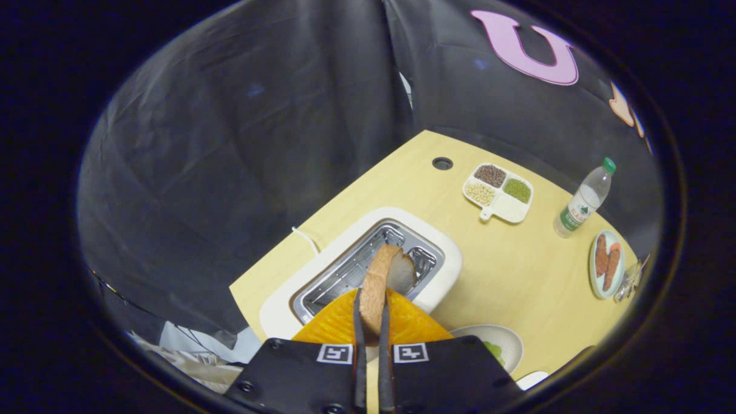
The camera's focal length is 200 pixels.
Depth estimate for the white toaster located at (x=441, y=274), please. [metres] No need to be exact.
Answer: 0.14 metres
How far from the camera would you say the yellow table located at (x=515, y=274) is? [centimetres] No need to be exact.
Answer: 26 centimetres
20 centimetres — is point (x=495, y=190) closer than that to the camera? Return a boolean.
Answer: false
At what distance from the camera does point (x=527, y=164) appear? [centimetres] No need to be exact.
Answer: 46 centimetres
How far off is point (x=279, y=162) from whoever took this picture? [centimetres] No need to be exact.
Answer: 54 centimetres
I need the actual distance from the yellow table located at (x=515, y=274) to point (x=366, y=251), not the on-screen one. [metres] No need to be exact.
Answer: 0.28 metres
